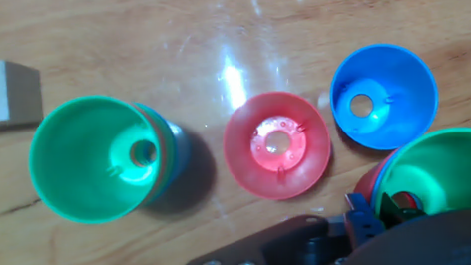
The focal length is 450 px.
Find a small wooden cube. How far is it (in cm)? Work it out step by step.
Pixel: (3, 83)
Opposite edges: (4, 61), (4, 126)
Span in pixels = 126 − 61 = 65 px
Real span ≈ 5.2 cm
Distance from the camera = focal length × real span / span in pixels = 450 × 5.2 / 65 = 36.0 cm
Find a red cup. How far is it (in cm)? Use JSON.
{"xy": [273, 174], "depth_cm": 39.5}
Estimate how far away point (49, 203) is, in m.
0.267
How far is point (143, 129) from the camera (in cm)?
36.2
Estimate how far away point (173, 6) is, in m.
0.418
